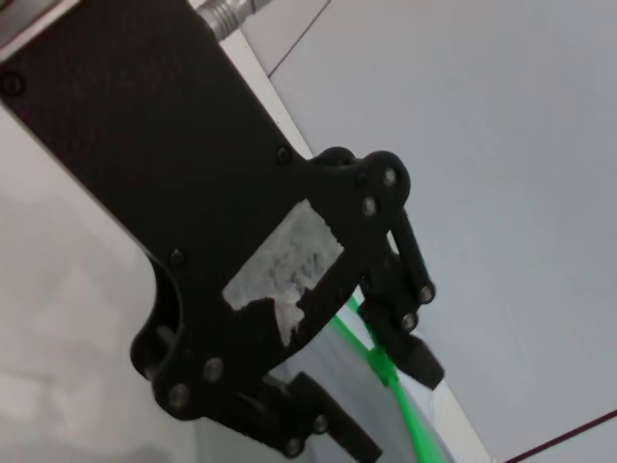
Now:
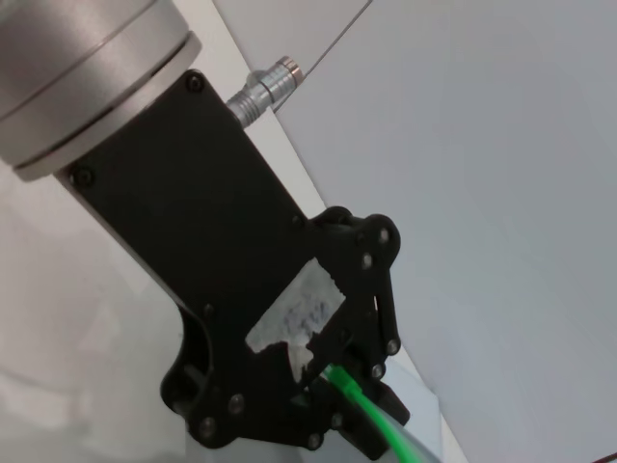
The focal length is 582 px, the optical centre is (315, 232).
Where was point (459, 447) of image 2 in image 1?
[459, 411]
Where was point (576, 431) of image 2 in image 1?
[578, 392]
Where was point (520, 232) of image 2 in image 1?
[519, 194]
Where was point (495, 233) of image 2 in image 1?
[494, 196]
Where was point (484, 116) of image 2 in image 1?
[482, 75]
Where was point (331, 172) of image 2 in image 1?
[326, 139]
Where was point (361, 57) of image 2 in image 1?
[355, 19]
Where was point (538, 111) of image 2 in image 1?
[537, 68]
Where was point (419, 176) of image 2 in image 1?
[416, 139]
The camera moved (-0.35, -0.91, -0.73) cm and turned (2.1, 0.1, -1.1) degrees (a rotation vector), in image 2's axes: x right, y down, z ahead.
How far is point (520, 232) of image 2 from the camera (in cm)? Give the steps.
In image 1: (519, 194)
Lens distortion: small
With the camera's turn undone = (519, 194) rotated by (-2.1, -0.1, 1.1) degrees = (518, 219)
Shift in y = 219 - 232 = -13 px
Pixels from centre = 219 - 232 = -13 px
Depth = (focal length · move down - pixels from centre · move ahead) / shift = (582 · (-0.91) - (-13) · (-0.73)) / (-13) = (-529.62 - 9.49) / (-13) = -539.11 / (-13) = 41.5 cm
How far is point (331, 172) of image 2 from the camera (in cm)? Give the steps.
In image 1: (326, 139)
Lens distortion: small
With the camera's turn undone = (326, 139) rotated by (-2.1, -0.1, 1.1) degrees = (326, 161)
Shift in y = 161 - 172 = -11 px
Pixels from centre = 161 - 232 = -71 px
Depth = (focal length · move down - pixels from centre · move ahead) / shift = (582 · (-0.91) - (-71) · (-0.73)) / (-11) = (-529.62 - 51.83) / (-11) = -581.45 / (-11) = 52.9 cm
